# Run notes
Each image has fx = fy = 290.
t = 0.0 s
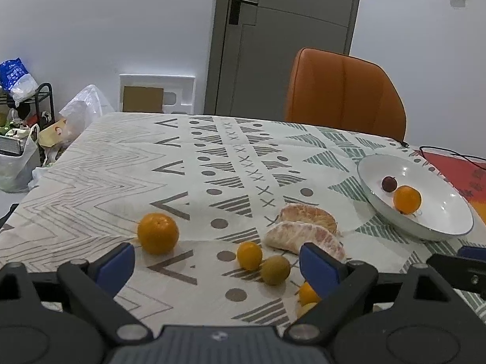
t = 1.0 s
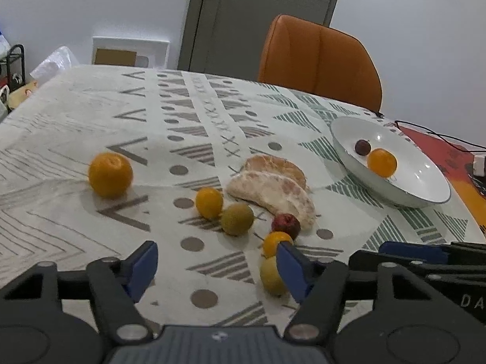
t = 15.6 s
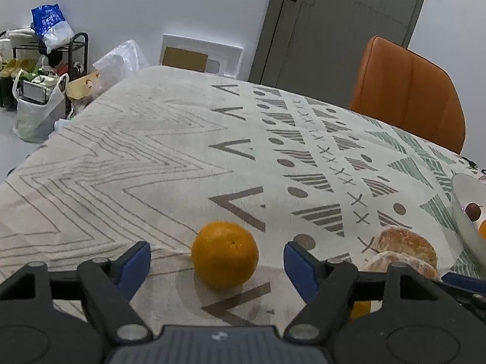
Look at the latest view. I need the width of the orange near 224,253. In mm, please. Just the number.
39
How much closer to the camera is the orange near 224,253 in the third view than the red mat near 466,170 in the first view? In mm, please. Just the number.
435
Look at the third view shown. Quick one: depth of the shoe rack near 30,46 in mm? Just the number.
1376
